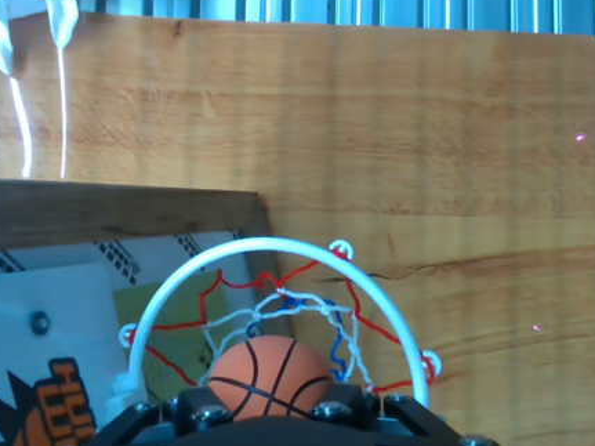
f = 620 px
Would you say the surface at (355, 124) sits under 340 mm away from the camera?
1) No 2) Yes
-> 1
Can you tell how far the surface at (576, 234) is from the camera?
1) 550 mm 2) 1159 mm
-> 1
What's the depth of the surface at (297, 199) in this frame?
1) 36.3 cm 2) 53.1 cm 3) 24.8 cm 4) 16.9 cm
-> 2
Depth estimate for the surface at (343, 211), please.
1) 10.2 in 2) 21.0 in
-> 2
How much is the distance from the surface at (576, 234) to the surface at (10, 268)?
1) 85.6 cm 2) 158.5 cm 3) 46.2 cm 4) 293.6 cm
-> 3
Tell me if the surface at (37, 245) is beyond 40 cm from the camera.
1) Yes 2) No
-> 2
